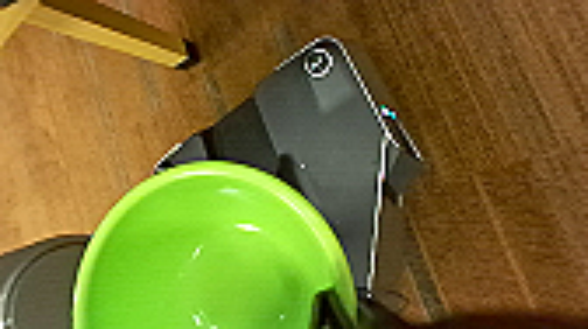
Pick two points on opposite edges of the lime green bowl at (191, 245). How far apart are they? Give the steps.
Real size ≈ 12.2 cm
Edge pixels: (89, 245), (337, 245)
Size in pixels = 337 − 89 = 248 px
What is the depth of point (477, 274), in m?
0.768
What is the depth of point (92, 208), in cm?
149.7
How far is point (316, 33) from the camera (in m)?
0.921
